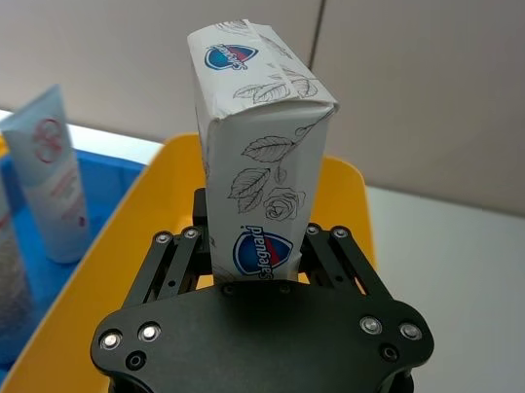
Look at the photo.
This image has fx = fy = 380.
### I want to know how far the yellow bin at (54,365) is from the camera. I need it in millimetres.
210 millimetres

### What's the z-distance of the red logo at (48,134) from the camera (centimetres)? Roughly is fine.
31 centimetres

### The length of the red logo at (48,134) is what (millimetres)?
36 millimetres

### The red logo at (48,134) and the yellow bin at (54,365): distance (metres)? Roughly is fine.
0.17 metres

